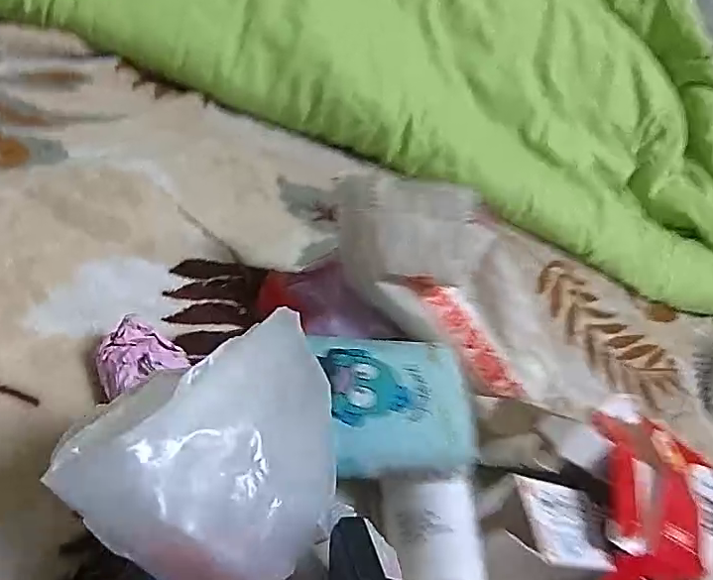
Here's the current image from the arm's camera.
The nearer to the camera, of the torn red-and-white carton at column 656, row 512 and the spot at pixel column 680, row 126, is the torn red-and-white carton at column 656, row 512.
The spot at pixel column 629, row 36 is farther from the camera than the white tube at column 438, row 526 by 441 millimetres.
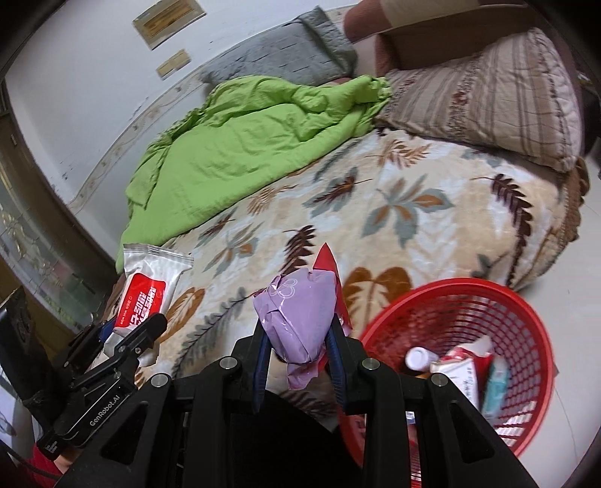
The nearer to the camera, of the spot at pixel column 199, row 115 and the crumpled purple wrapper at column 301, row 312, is the crumpled purple wrapper at column 301, row 312.
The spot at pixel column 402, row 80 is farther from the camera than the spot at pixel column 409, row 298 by 314 millimetres.
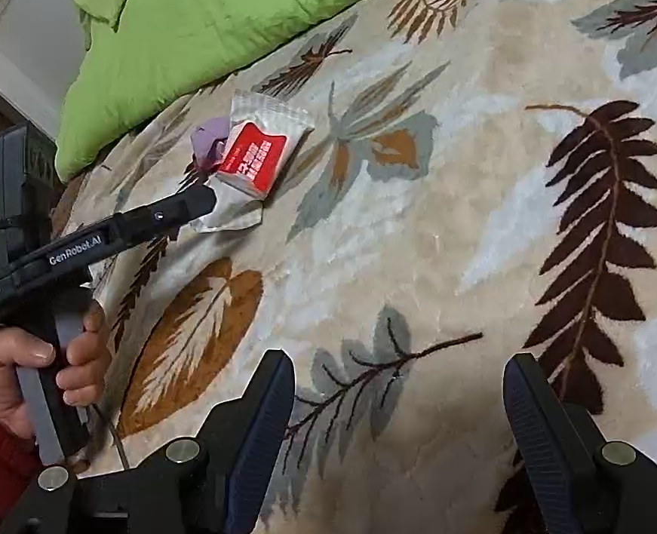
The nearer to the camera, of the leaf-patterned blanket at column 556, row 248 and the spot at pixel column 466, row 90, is the leaf-patterned blanket at column 556, row 248.
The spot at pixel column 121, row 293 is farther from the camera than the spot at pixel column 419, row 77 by 106 millimetres.
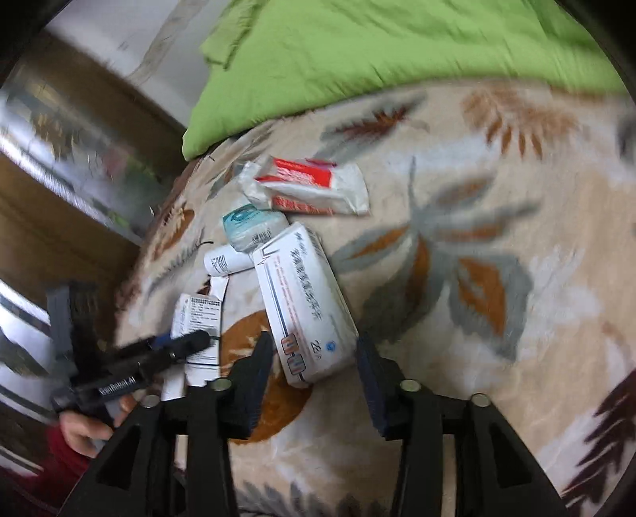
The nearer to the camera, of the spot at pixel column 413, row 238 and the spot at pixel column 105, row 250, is the spot at pixel column 413, row 238.
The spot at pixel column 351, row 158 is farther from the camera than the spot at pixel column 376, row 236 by 59 millimetres.
